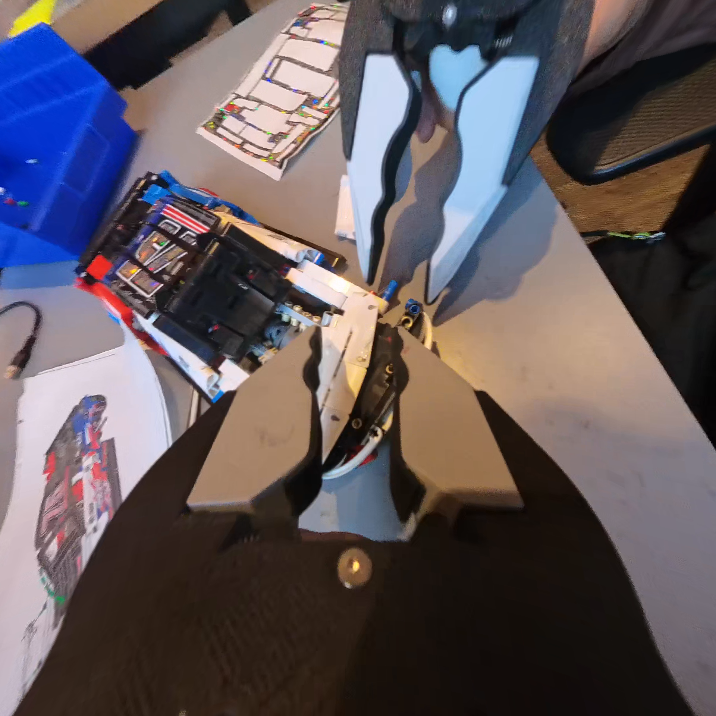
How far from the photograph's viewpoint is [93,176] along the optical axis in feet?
1.073

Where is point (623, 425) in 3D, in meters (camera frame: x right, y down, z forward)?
(0.130, 0.033, 0.147)

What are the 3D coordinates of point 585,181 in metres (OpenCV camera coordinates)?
(0.159, -0.124, 0.211)

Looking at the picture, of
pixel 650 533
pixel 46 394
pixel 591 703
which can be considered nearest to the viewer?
pixel 591 703

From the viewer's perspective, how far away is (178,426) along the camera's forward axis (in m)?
0.224

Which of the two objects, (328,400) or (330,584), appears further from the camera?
(328,400)

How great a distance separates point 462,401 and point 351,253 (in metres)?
0.170

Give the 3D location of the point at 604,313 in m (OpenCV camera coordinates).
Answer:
(0.134, -0.024, 0.164)

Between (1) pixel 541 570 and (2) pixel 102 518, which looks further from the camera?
(2) pixel 102 518

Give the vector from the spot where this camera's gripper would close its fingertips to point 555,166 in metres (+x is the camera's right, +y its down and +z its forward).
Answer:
(0.608, -0.575, 0.775)

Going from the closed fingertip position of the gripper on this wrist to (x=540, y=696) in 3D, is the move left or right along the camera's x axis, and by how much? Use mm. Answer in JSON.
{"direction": "right", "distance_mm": 23}

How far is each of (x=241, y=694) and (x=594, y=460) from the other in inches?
6.67

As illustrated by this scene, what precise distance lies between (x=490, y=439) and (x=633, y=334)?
0.139m

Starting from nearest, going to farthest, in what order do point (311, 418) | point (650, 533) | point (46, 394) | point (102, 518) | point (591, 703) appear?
point (591, 703), point (311, 418), point (650, 533), point (102, 518), point (46, 394)

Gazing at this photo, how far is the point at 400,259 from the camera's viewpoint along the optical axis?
8.38 inches

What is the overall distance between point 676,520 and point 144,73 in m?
0.728

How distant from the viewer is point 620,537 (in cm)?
13.5

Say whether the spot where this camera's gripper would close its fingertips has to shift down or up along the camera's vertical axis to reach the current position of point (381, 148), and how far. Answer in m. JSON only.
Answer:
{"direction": "up", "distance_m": 0.086}

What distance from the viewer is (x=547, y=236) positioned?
0.186m

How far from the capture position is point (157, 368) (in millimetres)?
250

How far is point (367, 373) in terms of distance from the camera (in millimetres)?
154

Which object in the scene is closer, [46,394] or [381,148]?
[381,148]

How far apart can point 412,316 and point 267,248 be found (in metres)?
0.097

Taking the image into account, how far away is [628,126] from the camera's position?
191 millimetres

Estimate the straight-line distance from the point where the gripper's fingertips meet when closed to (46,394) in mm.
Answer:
318

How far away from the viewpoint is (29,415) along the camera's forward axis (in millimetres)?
276

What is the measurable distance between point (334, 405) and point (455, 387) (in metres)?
0.069
